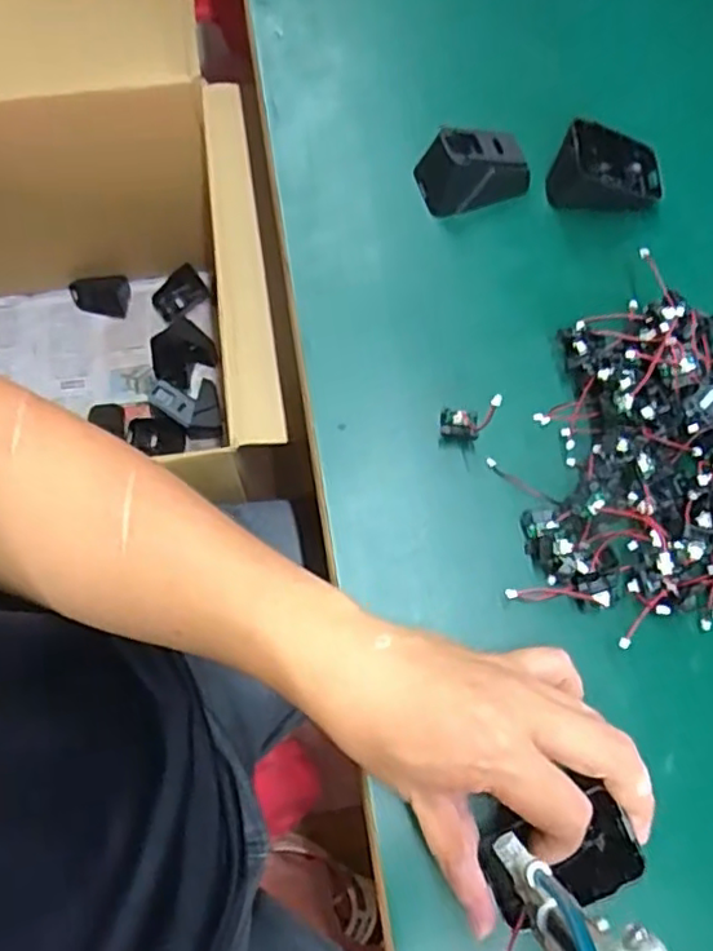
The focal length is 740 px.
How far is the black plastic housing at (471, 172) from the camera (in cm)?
45.8
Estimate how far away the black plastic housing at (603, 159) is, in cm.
45.7
